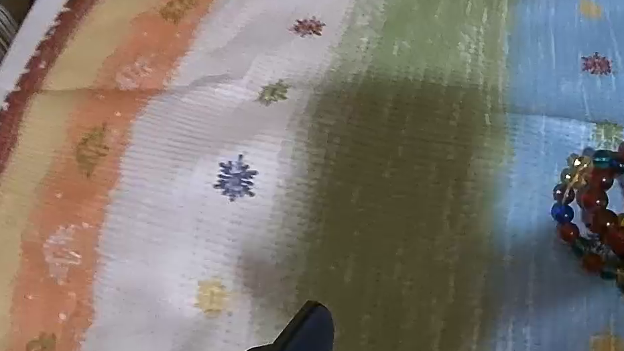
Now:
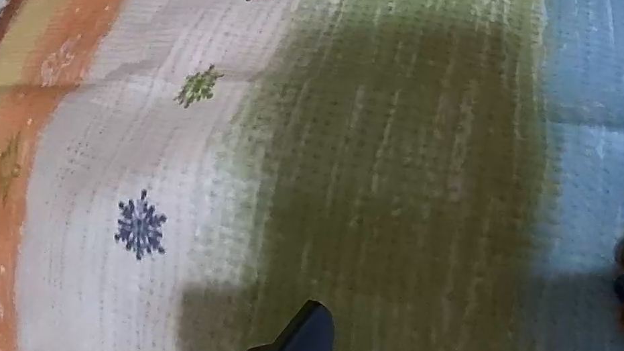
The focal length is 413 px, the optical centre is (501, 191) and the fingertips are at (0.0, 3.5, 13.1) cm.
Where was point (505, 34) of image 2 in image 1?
[480, 61]
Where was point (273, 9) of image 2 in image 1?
[322, 44]
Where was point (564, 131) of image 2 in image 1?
[518, 119]
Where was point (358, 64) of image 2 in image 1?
[385, 80]
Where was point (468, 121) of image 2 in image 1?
[457, 113]
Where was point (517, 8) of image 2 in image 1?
[488, 43]
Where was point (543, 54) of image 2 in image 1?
[506, 74]
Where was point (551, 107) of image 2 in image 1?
[510, 106]
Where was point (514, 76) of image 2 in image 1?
[486, 88]
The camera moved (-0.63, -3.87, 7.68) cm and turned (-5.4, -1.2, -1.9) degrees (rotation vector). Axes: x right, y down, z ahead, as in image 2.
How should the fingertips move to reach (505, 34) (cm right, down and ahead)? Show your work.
Same point in image 1: (480, 61)
Lens distortion: small
Without the rotation = (480, 61) rotated by (5.4, 1.2, 1.9) degrees = (493, 16)
Shift in y = 16 - 34 = -18 px
Pixels from centre = 16 - 191 = -175 px
Depth = (focal length · move down - pixels from centre · move ahead) / shift = (413 · (-3.87) - (-175) · 7.68) / (-18) = (-1598.31 - (-1344)) / (-18) = -254.31 / (-18) = 14.1 cm
Right of the camera ≈ 0.1 cm
Down from the camera ≈ -5.7 cm
Offset = (right, down, depth) - fingertips = (0.1, -5.7, 14.1) - (0.0, 3.5, 13.1) = (0.1, -9.2, 1.0) cm
If I closed now, would that point be between the fingertips? no
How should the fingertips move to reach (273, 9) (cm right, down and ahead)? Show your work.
Same point in image 1: (322, 44)
Lens distortion: too large to triangulate
Depth by eye ≈ 14.0 cm
Right of the camera ≈ -9.4 cm
Down from the camera ≈ -7.5 cm
Offset = (right, down, depth) - fingertips = (-9.4, -7.5, 14.0) - (0.0, 3.5, 13.1) = (-9.4, -11.0, 0.9) cm
If I closed now, would that point be between the fingertips? no
